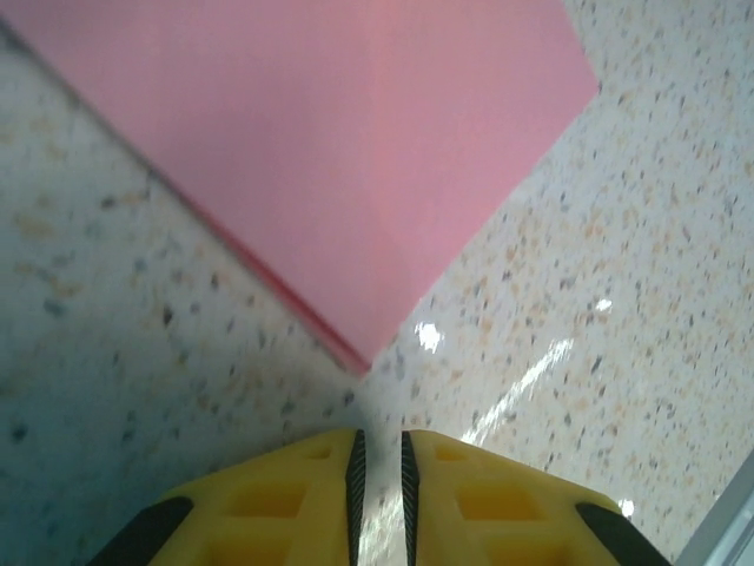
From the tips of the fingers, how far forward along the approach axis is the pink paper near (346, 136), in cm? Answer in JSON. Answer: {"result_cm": 2}
